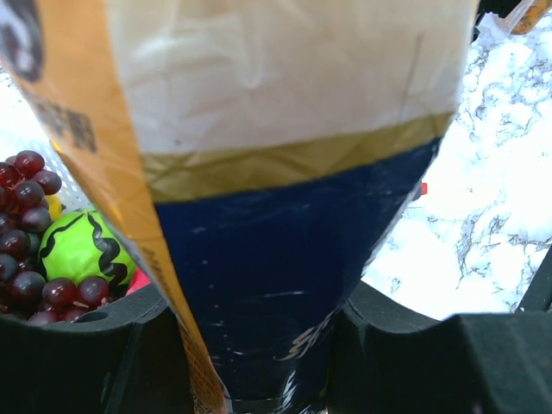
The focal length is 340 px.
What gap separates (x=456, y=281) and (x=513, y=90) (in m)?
0.311

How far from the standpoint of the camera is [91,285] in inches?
9.42

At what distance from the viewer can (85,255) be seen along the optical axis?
0.248 metres

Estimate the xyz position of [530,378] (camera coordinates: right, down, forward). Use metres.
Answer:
(0.023, 0.015, 0.030)

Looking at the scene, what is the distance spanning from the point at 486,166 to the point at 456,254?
0.434 feet

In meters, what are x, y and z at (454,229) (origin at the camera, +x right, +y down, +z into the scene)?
(0.200, 0.021, 0.383)

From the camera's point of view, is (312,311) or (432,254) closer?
(312,311)

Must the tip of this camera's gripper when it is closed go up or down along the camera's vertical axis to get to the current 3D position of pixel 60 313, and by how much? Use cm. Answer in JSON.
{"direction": "down", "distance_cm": 5.1}

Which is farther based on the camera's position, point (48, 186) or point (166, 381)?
point (48, 186)

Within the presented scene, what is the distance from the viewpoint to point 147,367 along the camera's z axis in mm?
74

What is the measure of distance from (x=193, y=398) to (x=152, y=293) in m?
0.043

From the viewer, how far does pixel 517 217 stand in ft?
1.303

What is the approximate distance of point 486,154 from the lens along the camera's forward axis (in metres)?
0.429

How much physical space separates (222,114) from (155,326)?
2.25 inches

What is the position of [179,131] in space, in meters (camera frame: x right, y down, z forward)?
(-0.013, -0.010, 0.044)

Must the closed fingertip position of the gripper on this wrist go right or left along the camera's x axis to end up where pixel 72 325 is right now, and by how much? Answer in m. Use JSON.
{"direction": "left", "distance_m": 0.034}

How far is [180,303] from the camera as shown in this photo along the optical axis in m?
0.063

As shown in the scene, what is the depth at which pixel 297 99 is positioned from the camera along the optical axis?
0.044 m

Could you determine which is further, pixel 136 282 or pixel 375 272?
pixel 375 272

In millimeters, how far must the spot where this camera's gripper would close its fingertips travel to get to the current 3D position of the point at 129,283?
147

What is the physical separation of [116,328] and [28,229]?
0.822ft

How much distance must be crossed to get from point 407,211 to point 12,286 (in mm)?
369

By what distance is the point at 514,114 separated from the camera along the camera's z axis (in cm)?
46.1

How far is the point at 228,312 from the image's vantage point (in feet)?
0.208

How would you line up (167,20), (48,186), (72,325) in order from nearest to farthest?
1. (167,20)
2. (72,325)
3. (48,186)

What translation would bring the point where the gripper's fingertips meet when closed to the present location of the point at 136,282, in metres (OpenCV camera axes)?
(-0.094, 0.032, 0.090)

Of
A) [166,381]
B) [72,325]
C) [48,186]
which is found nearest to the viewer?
[72,325]
